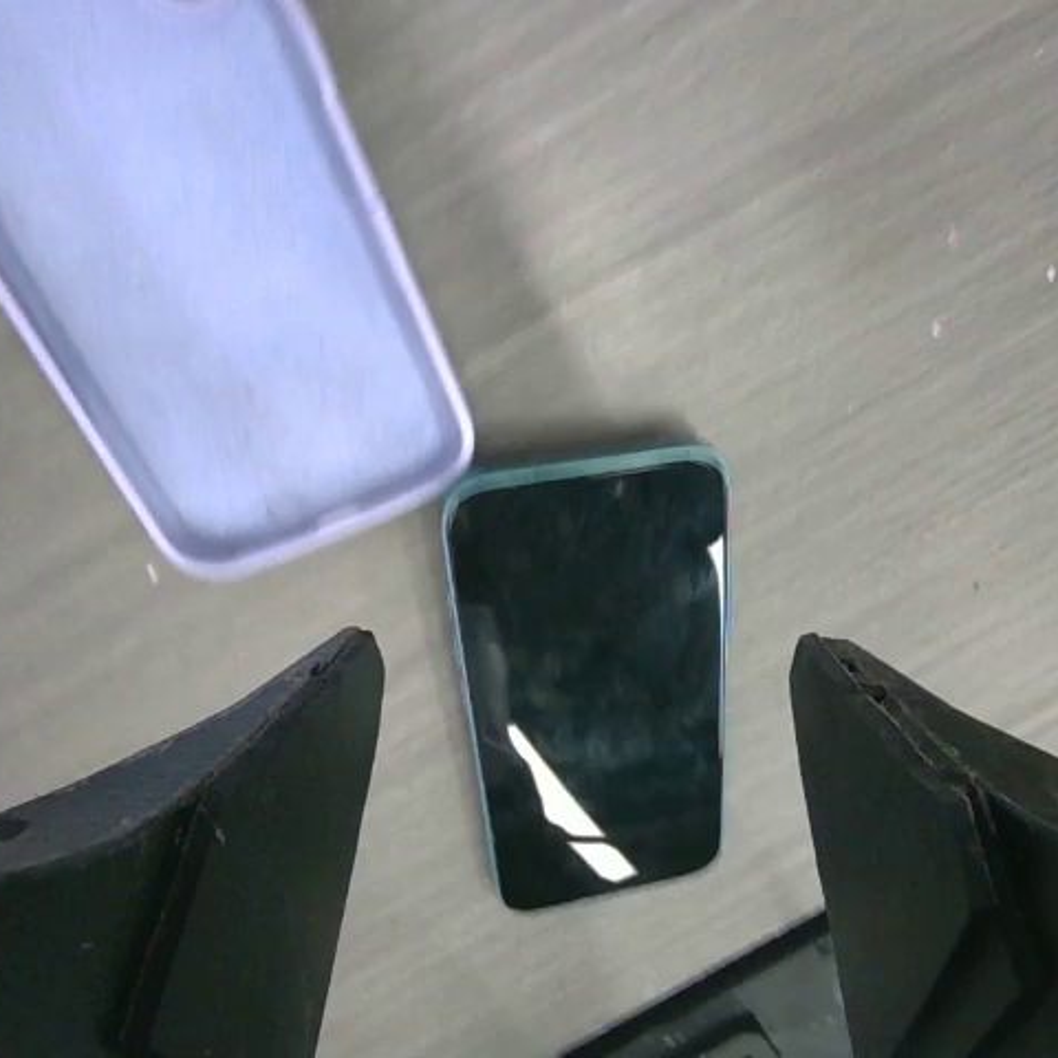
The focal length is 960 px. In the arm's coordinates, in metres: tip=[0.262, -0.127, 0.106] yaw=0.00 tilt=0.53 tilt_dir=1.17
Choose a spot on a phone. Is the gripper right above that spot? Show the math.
Phone: pixel (583, 538)
Spot straight below the gripper: (523, 478)
Offset right in the image: about 0.014 m
Offset up in the image: about -0.017 m
Image right, in the arm's axes = (cos(yaw), sin(yaw)) = (cos(0.00), sin(0.00)) = (1.000, 0.000)
Image up, in the arm's axes = (-sin(yaw), cos(yaw)) = (0.000, 1.000)
Move = offset right * image right + offset up * image up = 0.014 * (1.000, 0.000) + (-0.017) * (0.000, 1.000) = (0.014, -0.017) m
Target = tip + move = (0.262, -0.127) + (0.014, -0.017) = (0.276, -0.144) m
Length of the move = sqrt(0.014^2 + (-0.017)^2) = 0.022 m
Lined up (within 0.02 m)? 0.022 >= 0.02, so no
